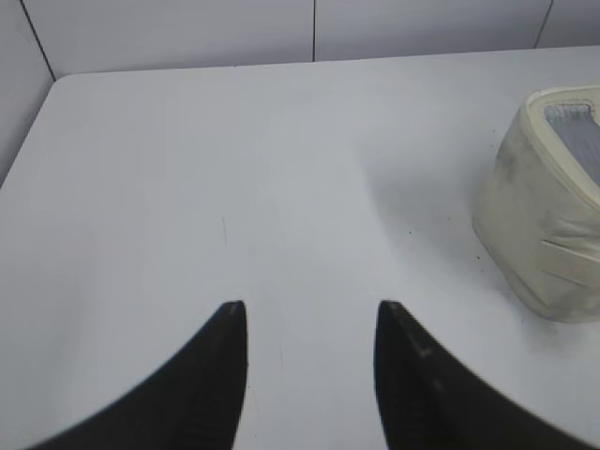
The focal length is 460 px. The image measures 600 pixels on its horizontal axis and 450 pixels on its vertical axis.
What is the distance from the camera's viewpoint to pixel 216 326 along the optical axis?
0.100m

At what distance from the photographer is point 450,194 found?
0.498 m

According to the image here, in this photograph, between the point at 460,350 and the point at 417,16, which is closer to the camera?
the point at 460,350

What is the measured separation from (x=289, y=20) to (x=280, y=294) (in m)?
0.434

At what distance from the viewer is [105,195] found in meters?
0.488

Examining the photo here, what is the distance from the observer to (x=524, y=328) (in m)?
0.392

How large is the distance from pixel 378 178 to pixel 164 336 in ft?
0.904

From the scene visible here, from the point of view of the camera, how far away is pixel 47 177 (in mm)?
505

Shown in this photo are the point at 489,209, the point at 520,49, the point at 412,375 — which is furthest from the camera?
the point at 520,49

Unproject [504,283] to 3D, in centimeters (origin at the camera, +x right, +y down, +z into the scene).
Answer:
(18.4, 6.7, 42.0)

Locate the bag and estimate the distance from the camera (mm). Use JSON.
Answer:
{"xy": [548, 216], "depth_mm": 337}

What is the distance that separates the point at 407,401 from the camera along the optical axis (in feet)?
0.292

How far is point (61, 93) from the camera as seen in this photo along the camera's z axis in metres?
0.614

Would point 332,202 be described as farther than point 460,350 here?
Yes

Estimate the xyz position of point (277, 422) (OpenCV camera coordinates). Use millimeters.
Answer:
(-17, 154, 335)

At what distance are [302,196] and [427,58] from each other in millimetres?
344

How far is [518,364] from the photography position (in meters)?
0.371

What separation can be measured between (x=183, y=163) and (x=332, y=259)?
8.27 inches
